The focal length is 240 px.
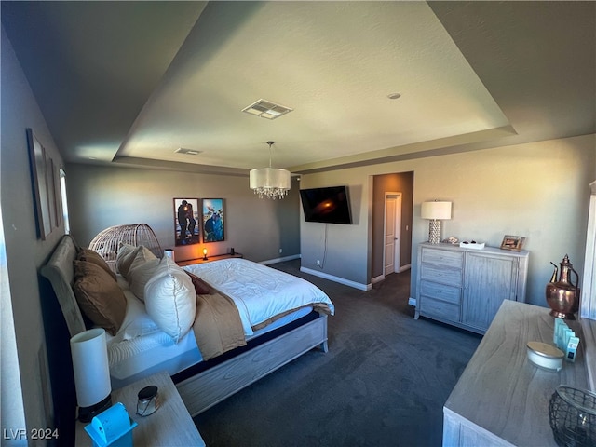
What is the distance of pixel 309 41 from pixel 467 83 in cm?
125

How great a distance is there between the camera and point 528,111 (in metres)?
1.94

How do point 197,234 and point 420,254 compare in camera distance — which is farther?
point 197,234

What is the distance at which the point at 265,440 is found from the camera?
1.81 meters

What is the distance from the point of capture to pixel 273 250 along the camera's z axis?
275 inches

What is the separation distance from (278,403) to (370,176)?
12.7ft

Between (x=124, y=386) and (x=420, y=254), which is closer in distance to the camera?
(x=124, y=386)

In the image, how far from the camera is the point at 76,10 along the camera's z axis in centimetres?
87

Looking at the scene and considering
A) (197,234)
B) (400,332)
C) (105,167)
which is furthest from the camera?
(197,234)

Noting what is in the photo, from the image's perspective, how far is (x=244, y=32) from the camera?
126cm

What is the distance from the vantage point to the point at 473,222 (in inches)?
135

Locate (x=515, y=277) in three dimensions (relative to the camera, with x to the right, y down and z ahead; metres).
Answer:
(2.49, 0.61, 2.80)

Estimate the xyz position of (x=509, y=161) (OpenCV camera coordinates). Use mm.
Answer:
(2679, -783, 3088)

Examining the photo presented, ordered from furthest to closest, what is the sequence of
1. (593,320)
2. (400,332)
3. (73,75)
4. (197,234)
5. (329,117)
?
(197,234) > (400,332) > (329,117) > (593,320) > (73,75)

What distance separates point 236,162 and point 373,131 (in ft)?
9.35

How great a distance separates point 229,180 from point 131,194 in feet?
6.77

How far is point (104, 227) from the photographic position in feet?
14.3

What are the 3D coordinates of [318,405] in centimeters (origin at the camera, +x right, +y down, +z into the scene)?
(18, 157, 210)

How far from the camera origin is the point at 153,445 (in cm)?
112

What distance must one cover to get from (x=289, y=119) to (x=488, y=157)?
273 cm

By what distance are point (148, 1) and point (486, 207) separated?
13.0ft

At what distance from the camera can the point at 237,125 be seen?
2.67 metres

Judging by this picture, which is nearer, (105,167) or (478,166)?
(478,166)
